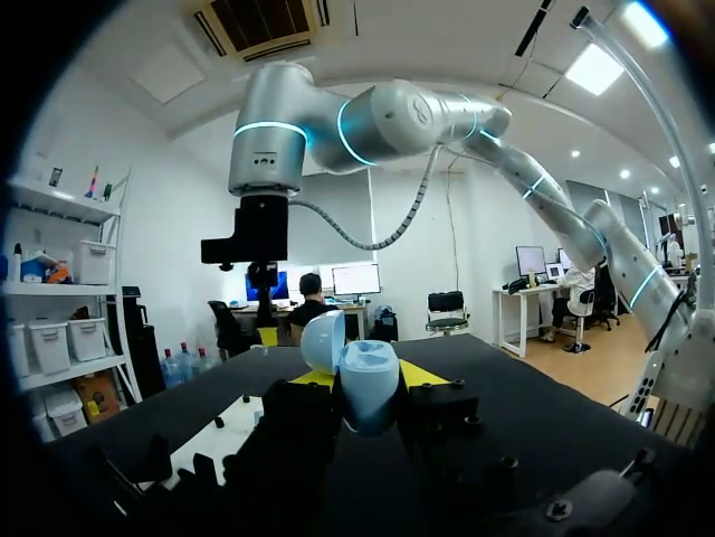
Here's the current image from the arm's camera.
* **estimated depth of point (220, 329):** 76.9 inches
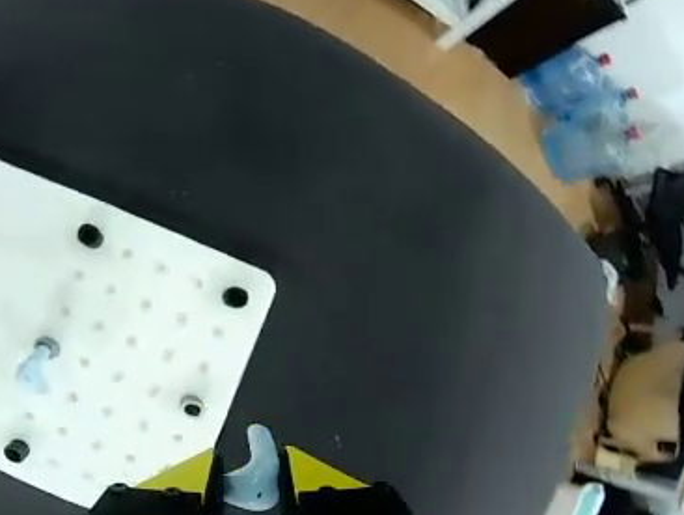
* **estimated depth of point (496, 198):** 11.9 inches
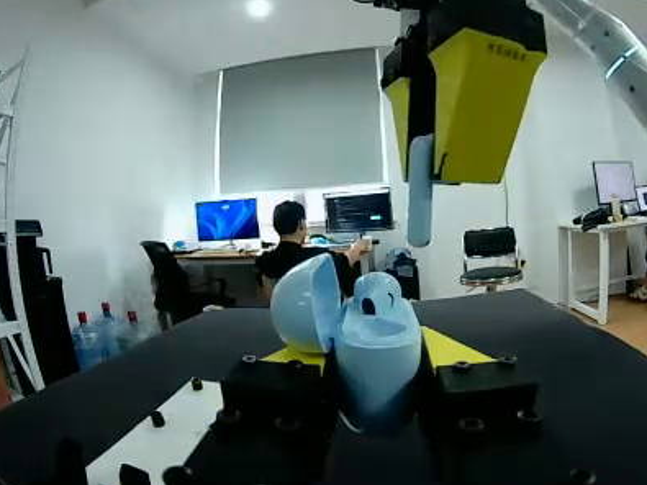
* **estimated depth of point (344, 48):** 110.0 inches
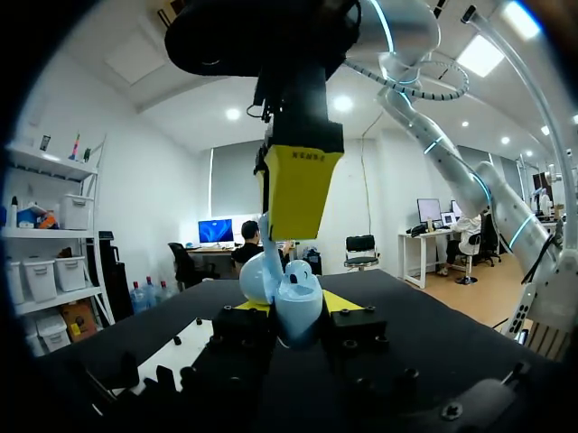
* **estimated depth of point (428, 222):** 80.6 inches
